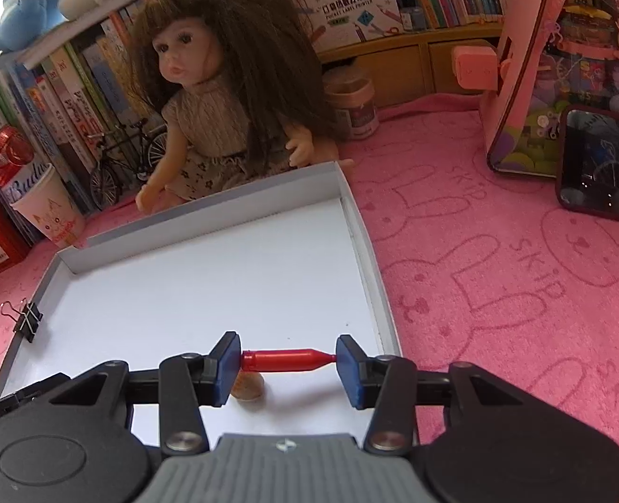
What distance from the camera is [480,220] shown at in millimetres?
235

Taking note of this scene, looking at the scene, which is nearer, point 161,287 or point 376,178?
point 161,287

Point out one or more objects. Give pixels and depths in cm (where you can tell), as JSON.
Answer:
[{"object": "small brown ball", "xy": [246, 387], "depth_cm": 17.3}, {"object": "tray floor", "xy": [244, 277], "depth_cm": 25.2}, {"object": "phone", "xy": [611, 169]}]

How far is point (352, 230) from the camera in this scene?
0.825 feet

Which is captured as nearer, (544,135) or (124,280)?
(544,135)

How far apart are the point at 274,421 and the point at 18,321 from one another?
0.254 metres

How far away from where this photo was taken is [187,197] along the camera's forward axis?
1.127 feet

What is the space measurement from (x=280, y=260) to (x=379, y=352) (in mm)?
105

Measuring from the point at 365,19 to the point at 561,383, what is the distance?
38.9 centimetres

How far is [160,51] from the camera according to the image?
261 millimetres

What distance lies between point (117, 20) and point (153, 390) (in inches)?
16.84

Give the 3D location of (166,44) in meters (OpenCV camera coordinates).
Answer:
(-0.124, -0.185, 0.254)

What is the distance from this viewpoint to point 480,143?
304 mm

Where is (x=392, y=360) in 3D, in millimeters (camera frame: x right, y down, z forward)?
(24, 31, 96)

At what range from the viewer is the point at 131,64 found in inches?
11.30

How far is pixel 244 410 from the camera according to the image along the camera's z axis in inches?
6.96

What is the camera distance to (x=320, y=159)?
298mm

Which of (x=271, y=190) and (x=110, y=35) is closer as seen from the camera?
(x=271, y=190)
